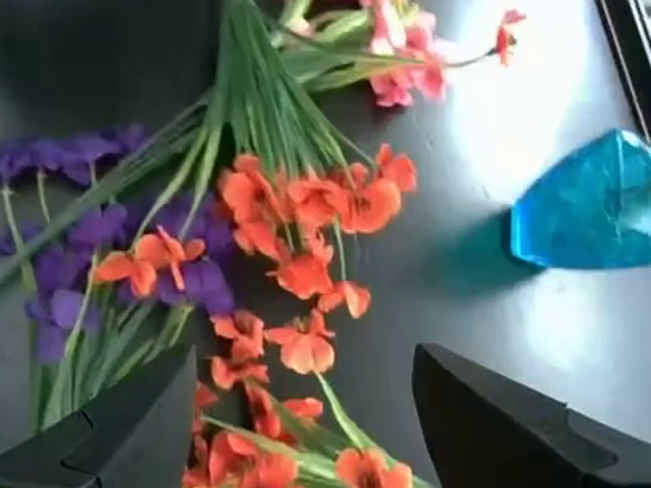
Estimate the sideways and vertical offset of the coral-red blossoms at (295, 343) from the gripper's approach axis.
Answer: right 1 millimetre, then down 53 millimetres
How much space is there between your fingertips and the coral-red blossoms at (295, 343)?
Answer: 129 millimetres
